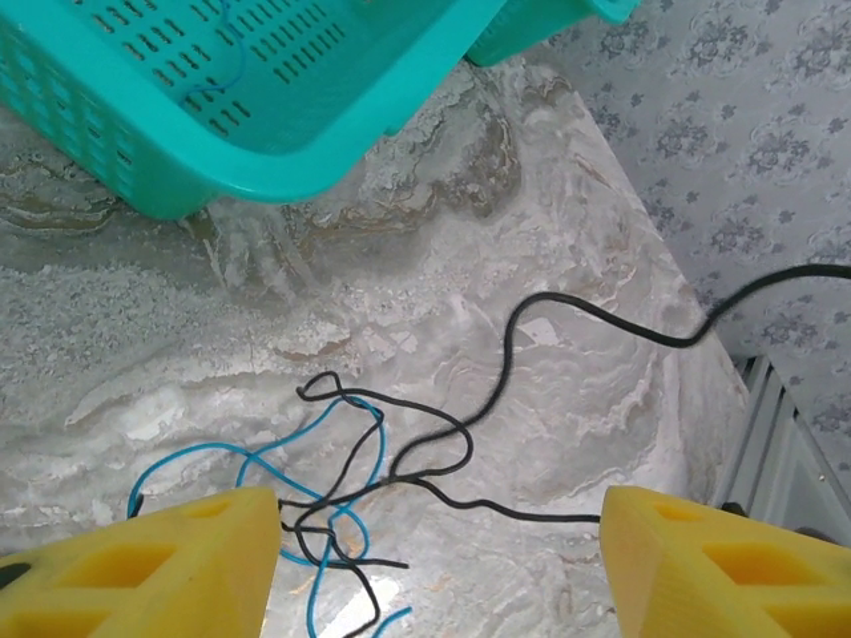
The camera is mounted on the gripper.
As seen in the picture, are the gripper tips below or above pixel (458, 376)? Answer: Below
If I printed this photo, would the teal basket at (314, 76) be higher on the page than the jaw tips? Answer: Yes
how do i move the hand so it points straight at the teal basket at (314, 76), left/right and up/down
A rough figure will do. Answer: Left: 7 cm, up: 7 cm
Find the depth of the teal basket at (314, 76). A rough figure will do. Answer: Roughly 29 cm
